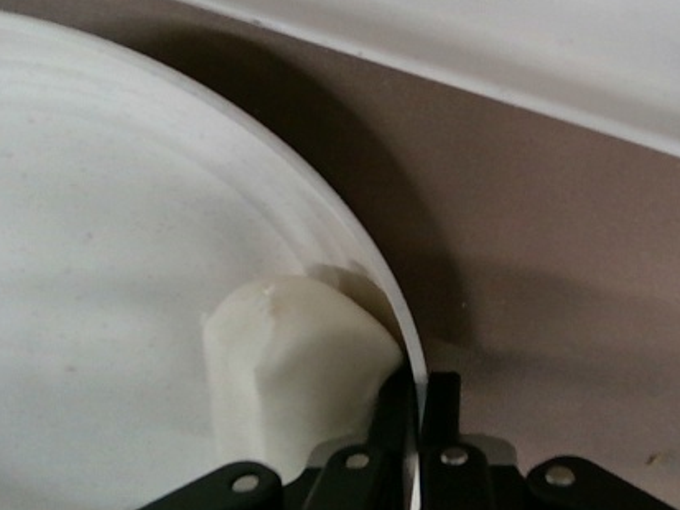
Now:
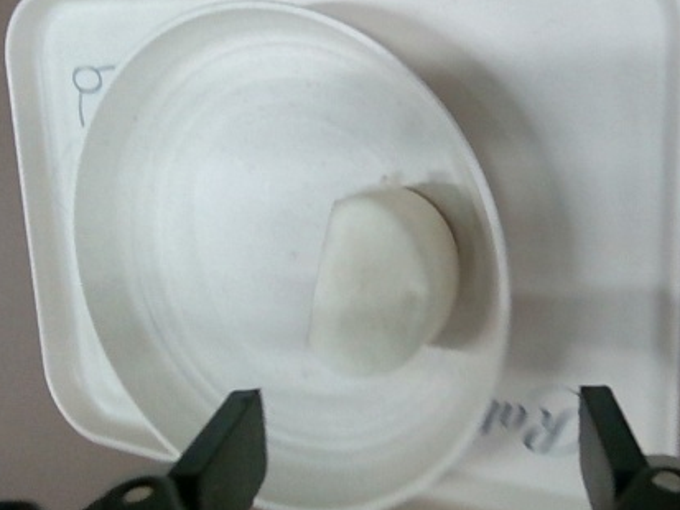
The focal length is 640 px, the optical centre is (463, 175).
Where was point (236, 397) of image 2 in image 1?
on the gripper
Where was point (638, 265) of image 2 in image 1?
out of view
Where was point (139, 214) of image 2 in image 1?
out of view
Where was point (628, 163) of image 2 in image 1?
out of view
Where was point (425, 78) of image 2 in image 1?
out of view
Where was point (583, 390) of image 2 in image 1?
on the gripper
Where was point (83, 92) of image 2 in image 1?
out of view
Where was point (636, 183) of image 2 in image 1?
out of view
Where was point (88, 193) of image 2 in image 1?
out of view
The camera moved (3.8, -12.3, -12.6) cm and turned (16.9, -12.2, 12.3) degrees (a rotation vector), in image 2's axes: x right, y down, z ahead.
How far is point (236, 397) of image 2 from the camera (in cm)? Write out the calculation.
In image 1: it moves with the camera, so can't triangulate
Depth: about 14.6 cm
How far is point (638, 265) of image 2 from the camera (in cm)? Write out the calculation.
In image 1: out of view, so can't triangulate
Depth: about 21.5 cm
